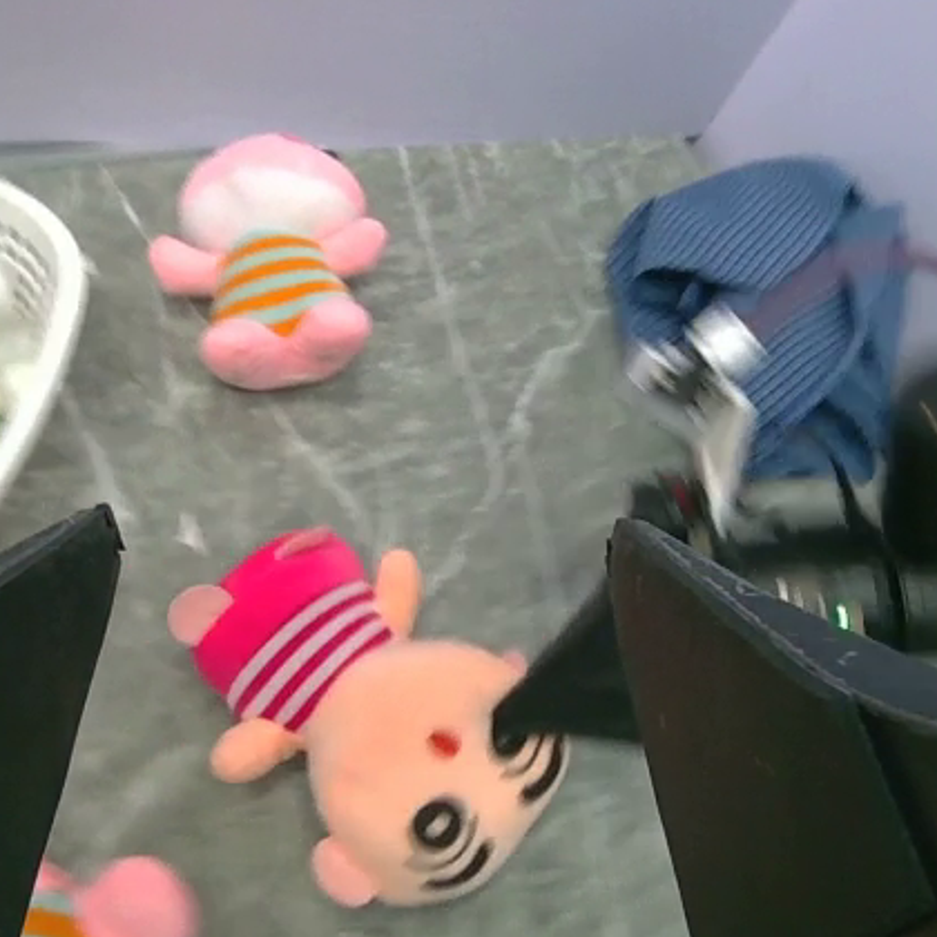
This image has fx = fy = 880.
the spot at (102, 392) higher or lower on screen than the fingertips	higher
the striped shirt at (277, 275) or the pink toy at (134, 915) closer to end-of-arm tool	the pink toy
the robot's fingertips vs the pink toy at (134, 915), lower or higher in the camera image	higher
